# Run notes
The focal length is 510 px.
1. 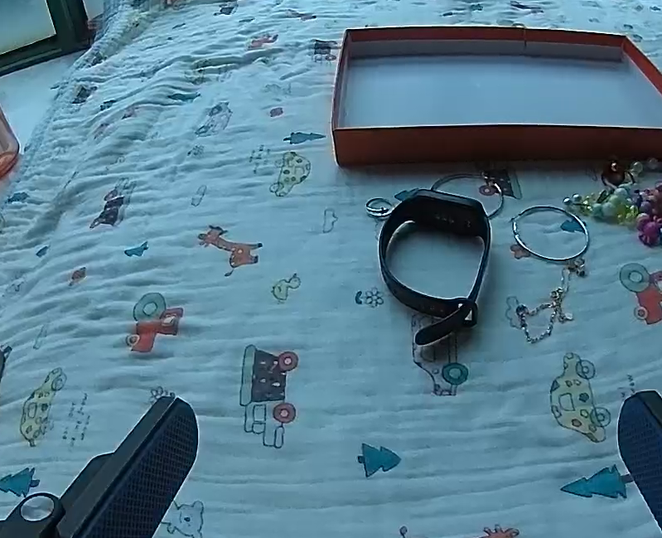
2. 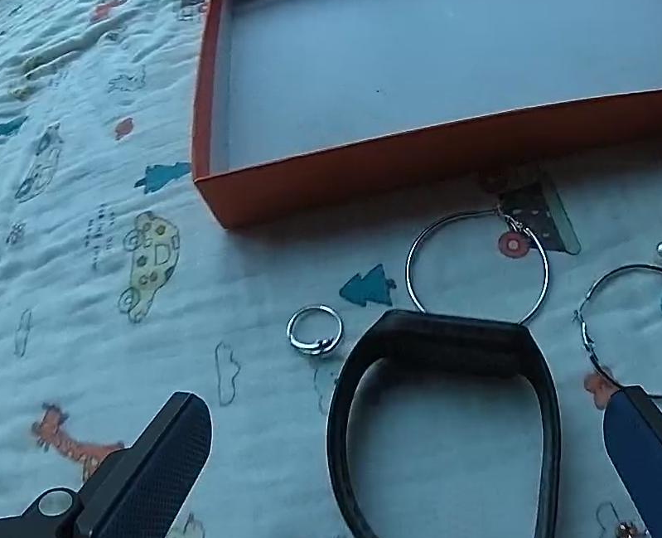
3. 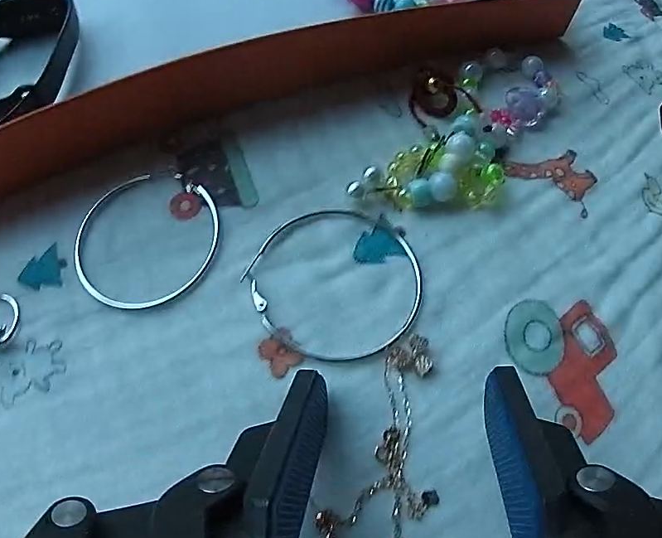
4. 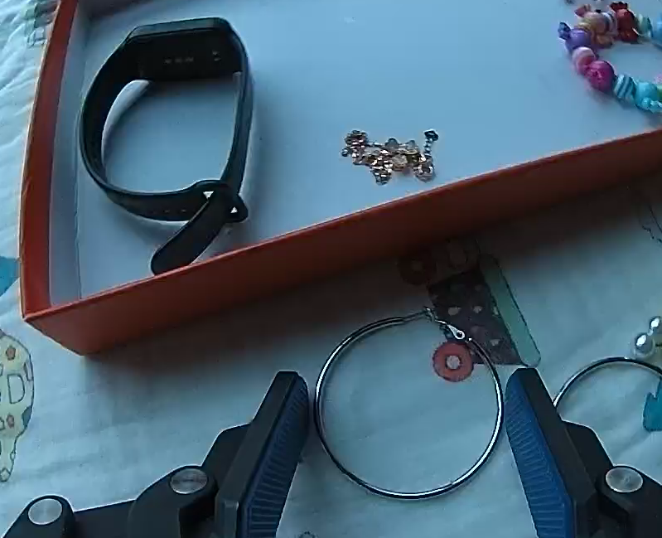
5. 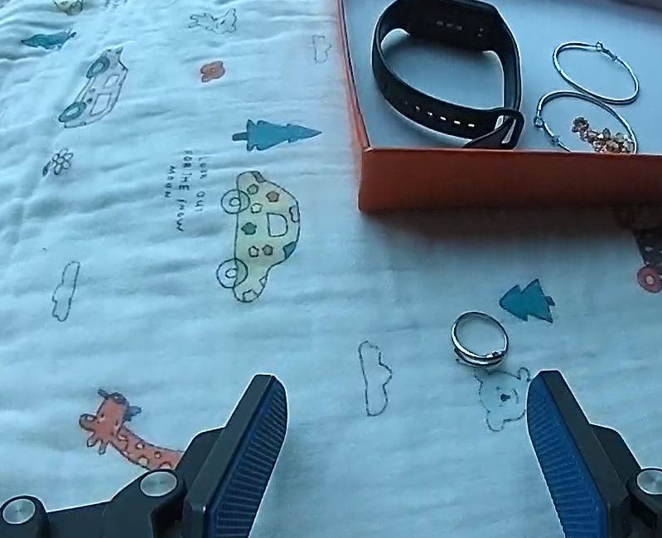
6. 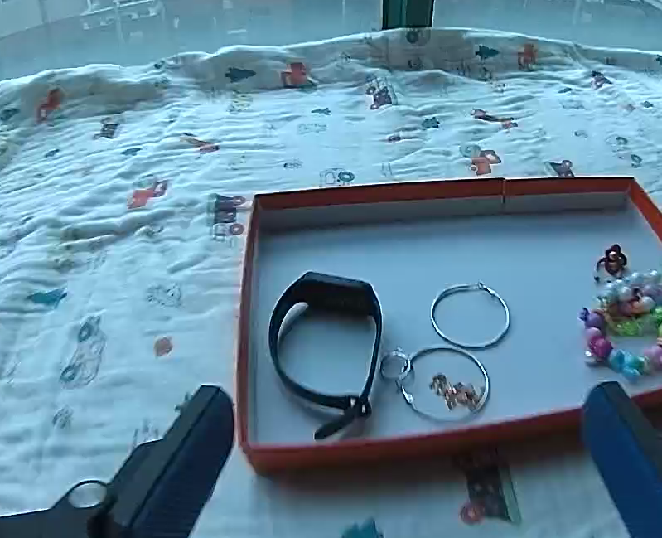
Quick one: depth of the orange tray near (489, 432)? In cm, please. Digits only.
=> 22.6
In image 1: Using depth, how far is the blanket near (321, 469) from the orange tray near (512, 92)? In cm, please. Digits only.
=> 35.5
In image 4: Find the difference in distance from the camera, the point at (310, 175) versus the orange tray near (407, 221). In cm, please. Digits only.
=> 3.3
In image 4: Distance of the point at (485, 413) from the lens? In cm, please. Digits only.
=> 12.4
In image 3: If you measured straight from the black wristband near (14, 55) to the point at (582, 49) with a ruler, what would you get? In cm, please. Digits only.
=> 28.0
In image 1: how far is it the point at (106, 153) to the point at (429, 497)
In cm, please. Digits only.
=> 37.8
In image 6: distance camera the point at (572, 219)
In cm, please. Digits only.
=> 36.3
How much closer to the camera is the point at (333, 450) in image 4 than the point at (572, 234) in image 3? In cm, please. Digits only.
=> 3.5
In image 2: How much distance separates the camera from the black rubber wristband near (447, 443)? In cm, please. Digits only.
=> 14.1
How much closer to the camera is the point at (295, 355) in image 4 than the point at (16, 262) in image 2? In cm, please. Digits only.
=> 7.8
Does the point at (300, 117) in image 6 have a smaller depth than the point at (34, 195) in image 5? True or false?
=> False
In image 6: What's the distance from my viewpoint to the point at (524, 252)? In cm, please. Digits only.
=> 34.0
